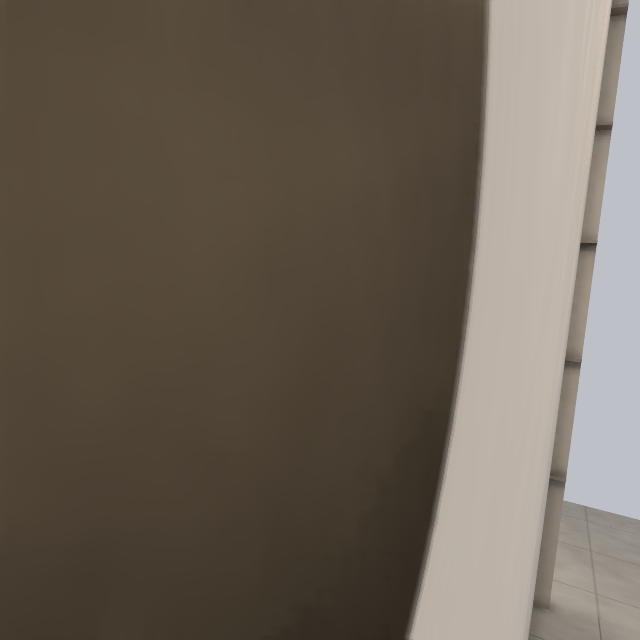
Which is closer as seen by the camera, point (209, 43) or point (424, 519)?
point (209, 43)

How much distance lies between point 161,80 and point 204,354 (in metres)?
0.080

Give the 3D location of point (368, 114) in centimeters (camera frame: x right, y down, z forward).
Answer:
(2.5, -10.5, 24.7)

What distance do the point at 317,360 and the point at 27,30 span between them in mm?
163

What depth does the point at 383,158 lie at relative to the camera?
0.272m

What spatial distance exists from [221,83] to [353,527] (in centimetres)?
25.5

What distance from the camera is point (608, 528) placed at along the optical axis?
2.522 metres

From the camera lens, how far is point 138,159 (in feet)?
0.411

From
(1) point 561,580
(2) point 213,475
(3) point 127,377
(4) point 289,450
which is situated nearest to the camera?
(3) point 127,377

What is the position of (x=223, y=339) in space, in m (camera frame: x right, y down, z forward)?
(-0.033, 0.007, 0.165)

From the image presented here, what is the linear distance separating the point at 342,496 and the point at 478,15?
42.0cm

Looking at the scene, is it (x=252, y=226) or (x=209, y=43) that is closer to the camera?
(x=209, y=43)

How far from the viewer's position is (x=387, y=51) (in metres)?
0.259

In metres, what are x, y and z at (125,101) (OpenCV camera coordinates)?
(-0.048, -0.054, 0.120)

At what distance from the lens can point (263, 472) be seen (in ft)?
0.648

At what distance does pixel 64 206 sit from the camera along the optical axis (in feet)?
0.357

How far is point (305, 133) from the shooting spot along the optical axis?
0.196 meters

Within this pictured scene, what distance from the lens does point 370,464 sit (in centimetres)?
31.2

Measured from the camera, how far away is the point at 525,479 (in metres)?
0.080

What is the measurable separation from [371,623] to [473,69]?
46.6 cm

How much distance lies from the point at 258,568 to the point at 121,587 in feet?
0.255

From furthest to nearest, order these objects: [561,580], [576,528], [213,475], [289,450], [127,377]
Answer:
[576,528], [561,580], [289,450], [213,475], [127,377]

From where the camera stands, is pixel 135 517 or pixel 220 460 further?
pixel 220 460
